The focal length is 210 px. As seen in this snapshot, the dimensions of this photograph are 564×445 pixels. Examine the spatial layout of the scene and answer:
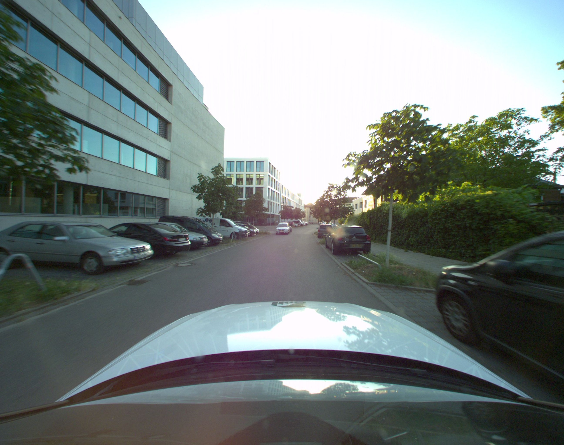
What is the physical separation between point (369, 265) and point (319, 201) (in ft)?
32.9

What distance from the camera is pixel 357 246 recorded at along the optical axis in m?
9.56

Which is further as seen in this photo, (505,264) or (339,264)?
(339,264)

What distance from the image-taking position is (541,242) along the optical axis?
189cm

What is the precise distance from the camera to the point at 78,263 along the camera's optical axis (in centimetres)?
597

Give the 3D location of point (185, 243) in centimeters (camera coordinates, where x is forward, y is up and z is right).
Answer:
(931, -96, -441)

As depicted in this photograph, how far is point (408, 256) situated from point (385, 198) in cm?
374

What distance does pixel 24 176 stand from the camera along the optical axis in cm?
461

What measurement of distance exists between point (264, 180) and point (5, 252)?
50.7 m

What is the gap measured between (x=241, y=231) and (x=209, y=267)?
1105 cm

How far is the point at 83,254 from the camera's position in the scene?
5924 mm

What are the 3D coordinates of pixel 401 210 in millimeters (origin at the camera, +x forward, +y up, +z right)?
(12974, 677, 7079)

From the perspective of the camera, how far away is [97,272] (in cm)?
596

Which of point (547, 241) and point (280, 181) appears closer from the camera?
point (547, 241)

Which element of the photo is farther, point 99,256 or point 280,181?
point 280,181

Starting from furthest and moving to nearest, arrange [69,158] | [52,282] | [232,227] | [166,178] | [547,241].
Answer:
[166,178] → [232,227] → [69,158] → [52,282] → [547,241]

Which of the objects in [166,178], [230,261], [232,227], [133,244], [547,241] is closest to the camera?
[547,241]

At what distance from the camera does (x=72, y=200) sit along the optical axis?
1681cm

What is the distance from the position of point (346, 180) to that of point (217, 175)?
11.7 m

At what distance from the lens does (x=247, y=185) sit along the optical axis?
184 ft

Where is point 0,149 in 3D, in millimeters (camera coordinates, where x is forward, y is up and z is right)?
(4522, 1520, -6127)

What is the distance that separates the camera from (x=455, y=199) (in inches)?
325

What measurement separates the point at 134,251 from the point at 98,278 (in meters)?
1.10
